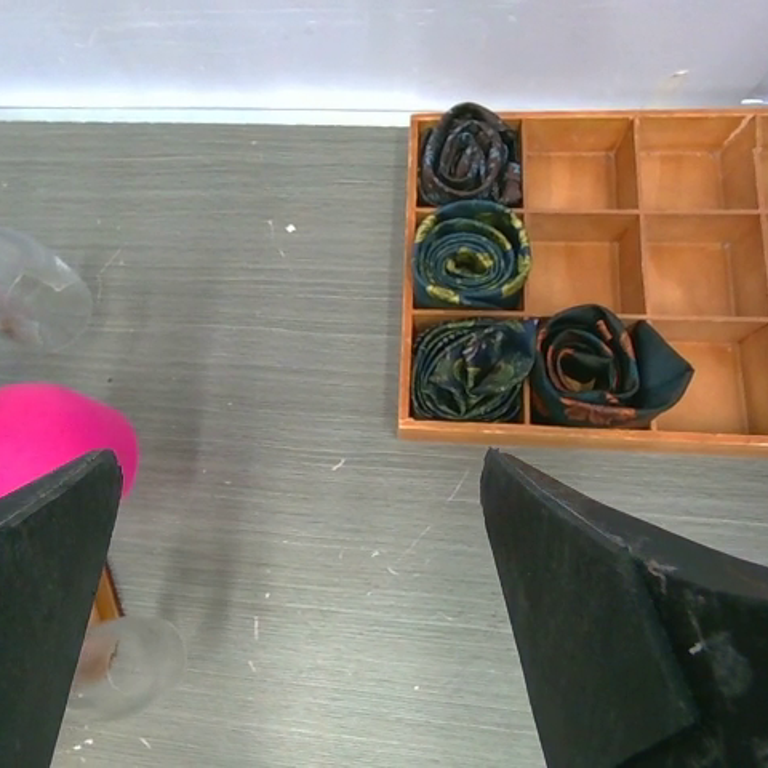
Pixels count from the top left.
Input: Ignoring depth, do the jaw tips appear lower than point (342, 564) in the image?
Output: No
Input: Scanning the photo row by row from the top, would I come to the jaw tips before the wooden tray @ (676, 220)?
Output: No
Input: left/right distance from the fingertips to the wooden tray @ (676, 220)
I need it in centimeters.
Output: Right: 27.9 cm
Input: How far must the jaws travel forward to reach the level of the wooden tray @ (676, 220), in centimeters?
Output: Approximately 31.7 cm
